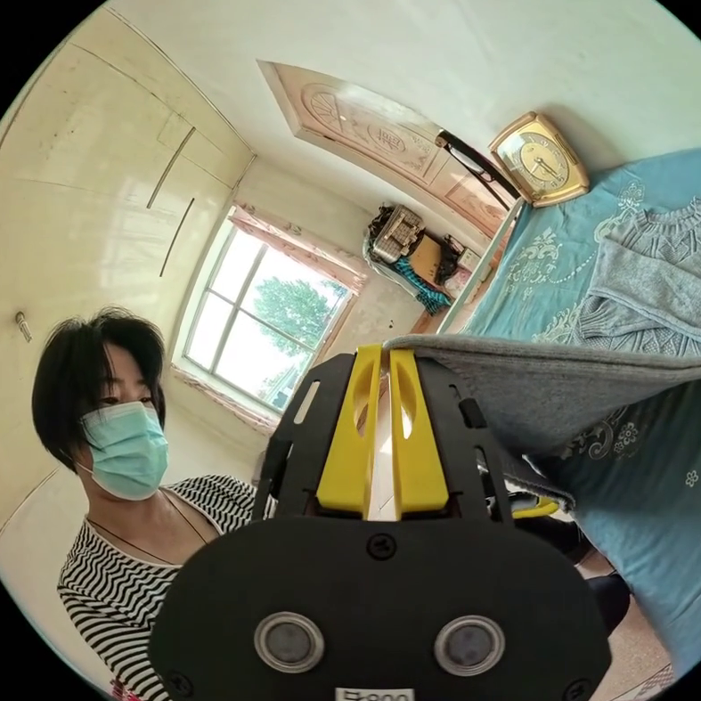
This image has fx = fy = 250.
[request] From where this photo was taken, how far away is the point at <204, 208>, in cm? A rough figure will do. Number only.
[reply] 261
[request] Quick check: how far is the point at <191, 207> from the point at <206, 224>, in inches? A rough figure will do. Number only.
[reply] 17
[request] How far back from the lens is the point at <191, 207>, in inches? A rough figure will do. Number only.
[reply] 95
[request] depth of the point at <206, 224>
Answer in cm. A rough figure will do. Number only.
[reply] 284
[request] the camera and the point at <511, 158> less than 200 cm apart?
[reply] yes
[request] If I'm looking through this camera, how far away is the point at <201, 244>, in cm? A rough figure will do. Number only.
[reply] 301
